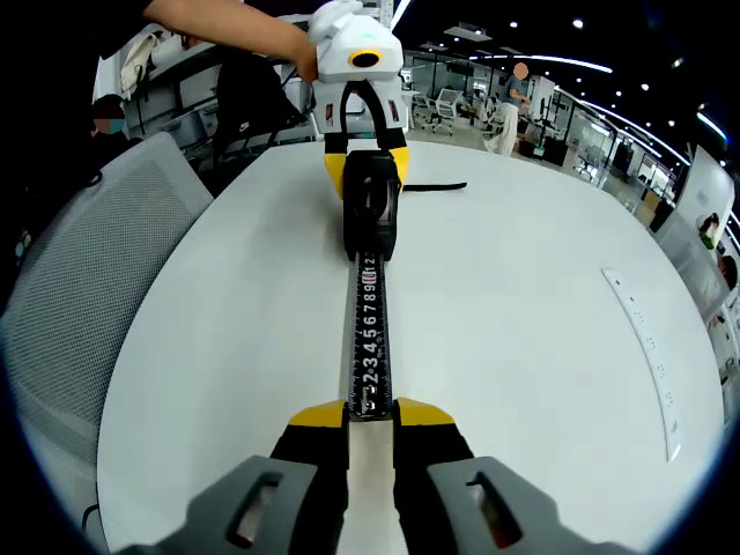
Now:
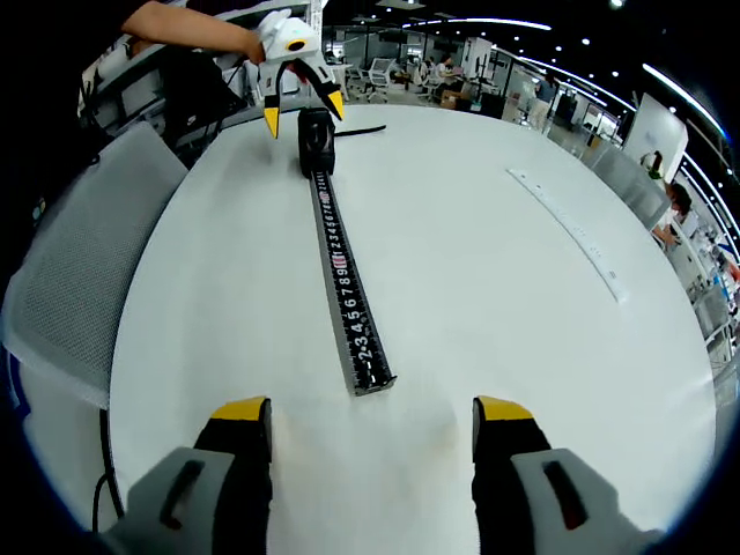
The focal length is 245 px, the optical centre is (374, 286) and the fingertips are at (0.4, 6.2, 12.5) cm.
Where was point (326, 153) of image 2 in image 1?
[384, 227]
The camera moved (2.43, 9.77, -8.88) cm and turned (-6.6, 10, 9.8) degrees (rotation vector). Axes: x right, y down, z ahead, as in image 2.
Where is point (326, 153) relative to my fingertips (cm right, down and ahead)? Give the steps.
Match in image 1: (384, 227)
Lens distortion: too large to triangulate
Depth: about 26.3 cm
Right of the camera: about -5.8 cm
Down from the camera: about -16.2 cm
From the fingertips = (right, down, depth) - fingertips = (-5.8, -16.2, 26.3) - (0.4, 6.2, 12.5) = (-6.2, -22.4, 13.8) cm
Would the fingertips close on that exact spot? no
